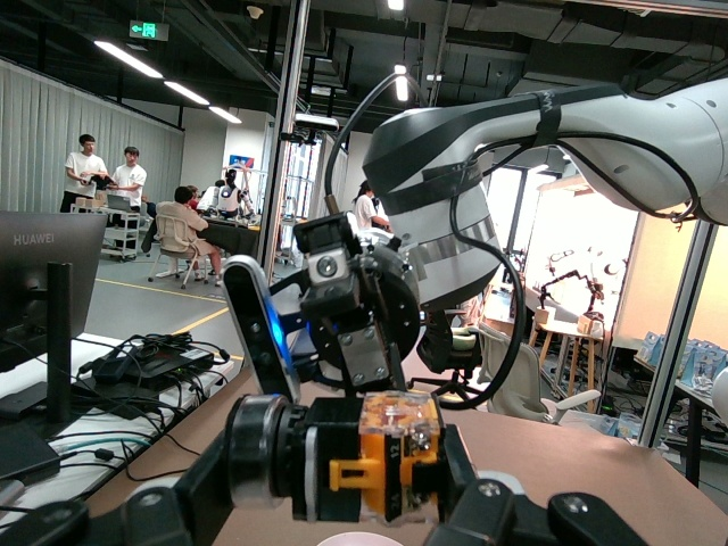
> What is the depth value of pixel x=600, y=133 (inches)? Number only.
14.6
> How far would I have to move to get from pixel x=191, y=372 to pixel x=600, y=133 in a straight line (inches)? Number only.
45.4
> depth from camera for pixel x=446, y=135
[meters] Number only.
0.366
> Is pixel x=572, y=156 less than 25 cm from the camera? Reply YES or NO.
NO
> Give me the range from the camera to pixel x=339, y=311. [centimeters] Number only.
25.0
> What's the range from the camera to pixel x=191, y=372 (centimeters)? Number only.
121.5
